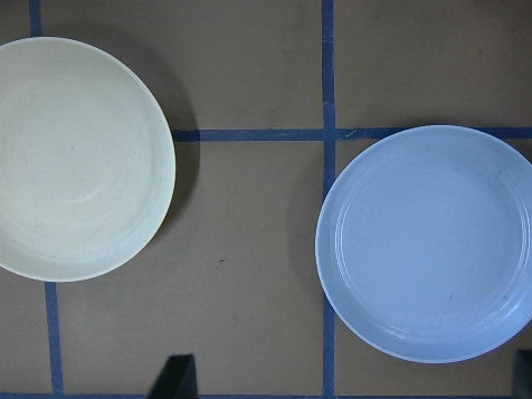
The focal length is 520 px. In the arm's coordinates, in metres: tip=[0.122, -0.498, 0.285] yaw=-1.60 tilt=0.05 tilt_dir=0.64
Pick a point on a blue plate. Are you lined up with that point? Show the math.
Blue plate: pixel (438, 238)
Spot straight below the gripper: (338, 226)
Gap right in the picture ≈ 0.086 m
Gap up in the picture ≈ -0.013 m
Picture right, in the arm's axes = (cos(yaw), sin(yaw)) = (cos(-1.60), sin(-1.60)) = (-0.029, -1.000)
Picture up, in the arm's axes = (-sin(yaw), cos(yaw)) = (1.000, -0.029)
Move = gap right × picture right + gap up × picture up = 0.086 × (-0.029, -1.000) + (-0.013) × (1.000, -0.029) = (-0.015, -0.086) m
Target = tip + move = (0.122, -0.498) + (-0.015, -0.086) = (0.107, -0.584) m
Length of the move = √((-0.015)² + (-0.086)²) = 0.087 m
Lined up (within 0.02 m)? 0.087 ≥ 0.02, so no
